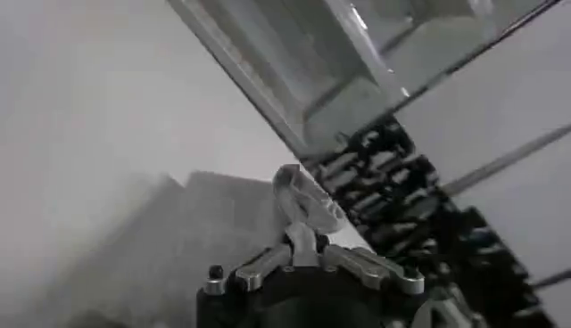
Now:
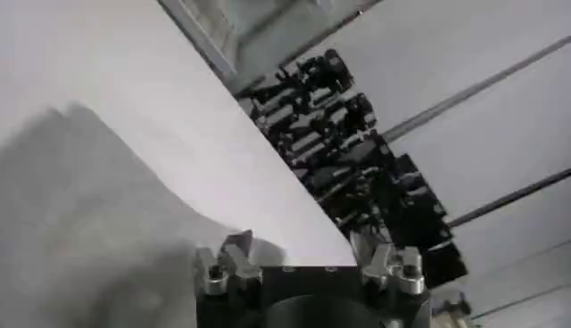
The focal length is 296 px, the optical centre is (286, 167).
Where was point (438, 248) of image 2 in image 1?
[524, 314]
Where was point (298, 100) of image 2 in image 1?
[360, 163]
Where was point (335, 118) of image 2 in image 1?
[396, 178]
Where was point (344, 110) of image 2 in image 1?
[406, 170]
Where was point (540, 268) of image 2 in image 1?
out of view
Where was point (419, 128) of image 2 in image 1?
[485, 181]
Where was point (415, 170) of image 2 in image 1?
[485, 225]
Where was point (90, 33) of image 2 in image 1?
[232, 160]
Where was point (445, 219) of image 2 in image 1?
[528, 281]
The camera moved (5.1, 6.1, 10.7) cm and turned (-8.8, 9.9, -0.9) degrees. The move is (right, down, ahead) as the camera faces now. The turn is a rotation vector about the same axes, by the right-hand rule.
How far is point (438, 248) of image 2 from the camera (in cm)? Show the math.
Same point in image 1: (524, 314)
Lens distortion: small
Without the rotation = (524, 314) rotated by (8.8, -9.9, 0.9) degrees = (438, 252)
Parallax in y = 252 - 248 = 4 px, too small to triangulate
Estimated depth: about 190.1 cm
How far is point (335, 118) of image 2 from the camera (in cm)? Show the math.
Same point in image 1: (396, 178)
Lens distortion: small
Without the rotation = (396, 178) rotated by (8.8, -9.9, 0.9) degrees = (341, 134)
Parallax in y = 134 - 118 = 16 px
Pixels from centre = 134 - 167 = -33 px
Depth = (focal length * move down - pixels from centre * move ahead) / parallax = (296 * 6.1 - (-33) * 10.7) / 16 = (1805.6 - (-353.1)) / 16 = 2158.7 / 16 = 134.9 cm
